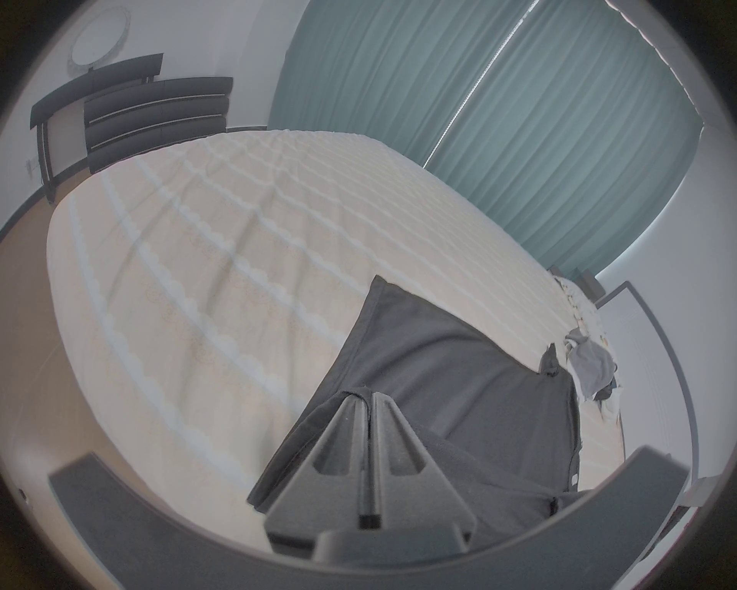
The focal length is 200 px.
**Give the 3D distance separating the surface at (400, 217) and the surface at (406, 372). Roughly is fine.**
354 millimeters

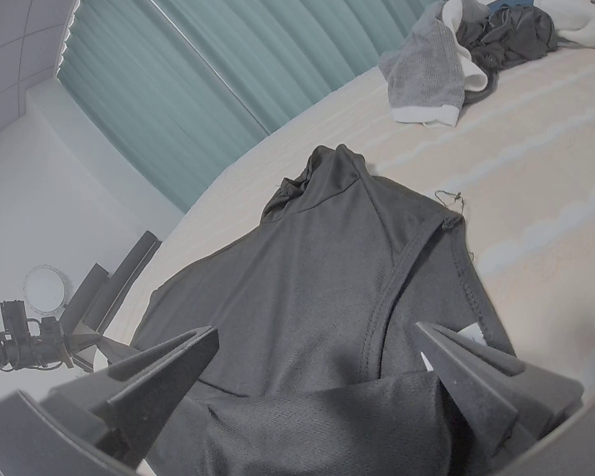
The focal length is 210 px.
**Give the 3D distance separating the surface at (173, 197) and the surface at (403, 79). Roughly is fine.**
2766 millimeters

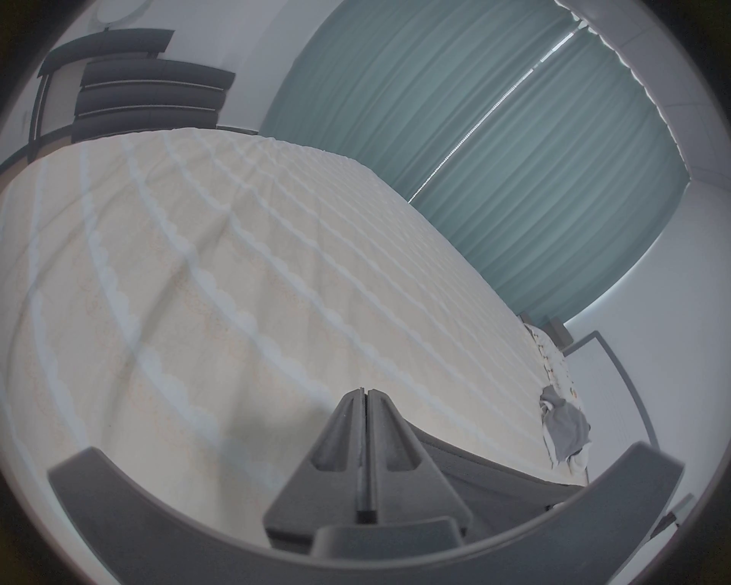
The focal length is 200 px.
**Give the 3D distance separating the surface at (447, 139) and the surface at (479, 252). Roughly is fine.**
860 millimeters

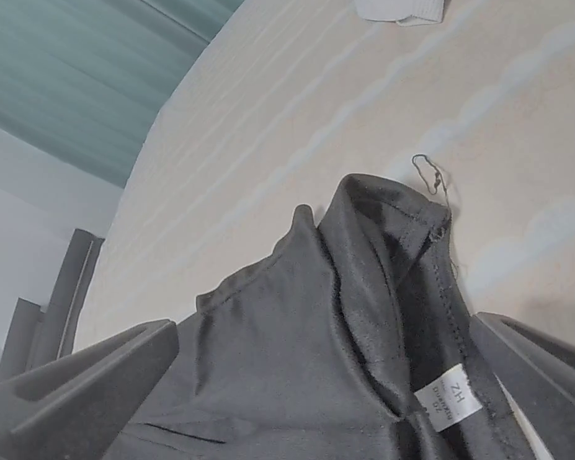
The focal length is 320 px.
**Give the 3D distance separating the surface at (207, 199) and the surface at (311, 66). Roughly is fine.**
209 millimeters

